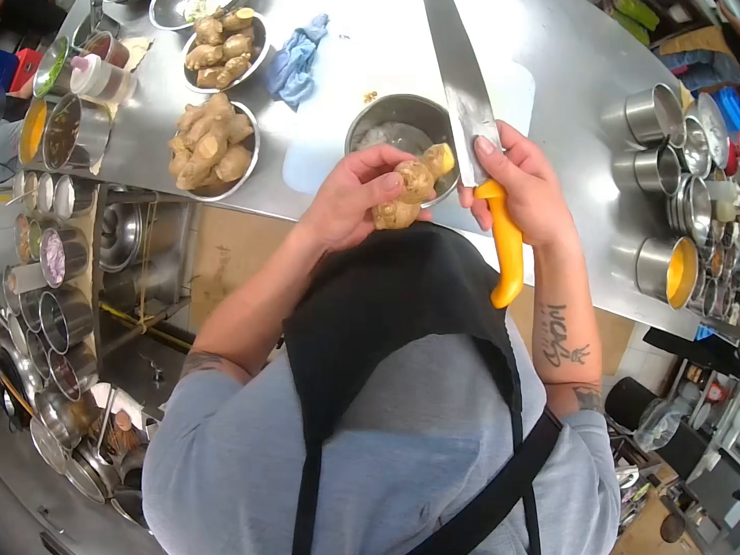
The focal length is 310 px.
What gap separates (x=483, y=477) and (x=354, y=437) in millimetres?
89

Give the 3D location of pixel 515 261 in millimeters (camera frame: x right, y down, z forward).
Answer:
(150, -17, 300)

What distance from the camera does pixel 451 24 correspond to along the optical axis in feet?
0.65

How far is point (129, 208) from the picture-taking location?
2.774ft

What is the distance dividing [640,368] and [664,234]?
1736 mm

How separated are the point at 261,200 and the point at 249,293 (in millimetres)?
237

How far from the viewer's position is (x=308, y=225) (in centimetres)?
30.3

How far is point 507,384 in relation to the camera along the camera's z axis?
0.747 feet

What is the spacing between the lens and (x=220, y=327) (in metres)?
0.33

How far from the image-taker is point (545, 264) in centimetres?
28.8

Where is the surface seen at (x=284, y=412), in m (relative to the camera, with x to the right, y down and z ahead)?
(-0.056, 0.089, 0.187)

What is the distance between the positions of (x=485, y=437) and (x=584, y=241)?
0.53 meters

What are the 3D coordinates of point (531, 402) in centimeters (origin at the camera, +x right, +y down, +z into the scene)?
(13.6, 10.5, 22.2)

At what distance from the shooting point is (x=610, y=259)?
0.54 meters

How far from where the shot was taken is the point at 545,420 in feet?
0.73

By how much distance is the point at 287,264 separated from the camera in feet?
1.06

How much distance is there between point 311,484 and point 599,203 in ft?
2.24

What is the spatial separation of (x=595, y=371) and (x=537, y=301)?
0.420 feet
